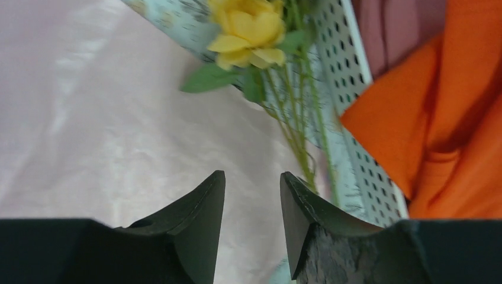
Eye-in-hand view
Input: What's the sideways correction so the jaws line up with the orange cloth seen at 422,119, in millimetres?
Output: right 122 mm
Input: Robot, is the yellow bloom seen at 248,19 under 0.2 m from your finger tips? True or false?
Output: true
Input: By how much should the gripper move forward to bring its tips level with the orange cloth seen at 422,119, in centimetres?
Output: 4.9 cm
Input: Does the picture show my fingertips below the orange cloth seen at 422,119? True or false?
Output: true
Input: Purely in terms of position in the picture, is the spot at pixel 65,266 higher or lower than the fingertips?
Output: lower
